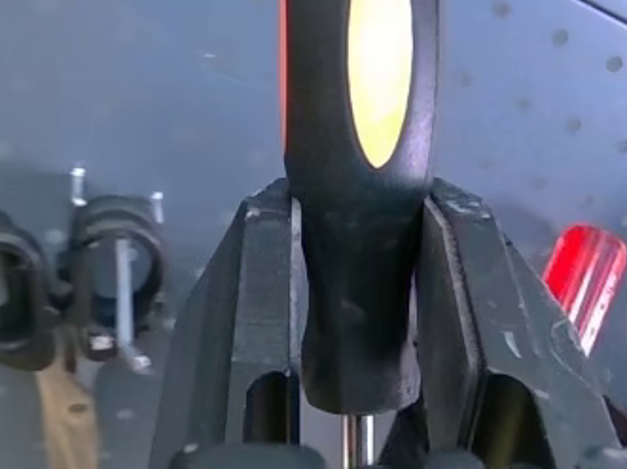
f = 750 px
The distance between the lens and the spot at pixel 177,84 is 220 millimeters.
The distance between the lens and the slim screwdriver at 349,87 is 104 millimeters.
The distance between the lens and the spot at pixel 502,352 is 84 millimeters.
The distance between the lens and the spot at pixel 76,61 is 210 millimeters.
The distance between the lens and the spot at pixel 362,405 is 122 millimeters.
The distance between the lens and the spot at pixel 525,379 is 81 millimeters.
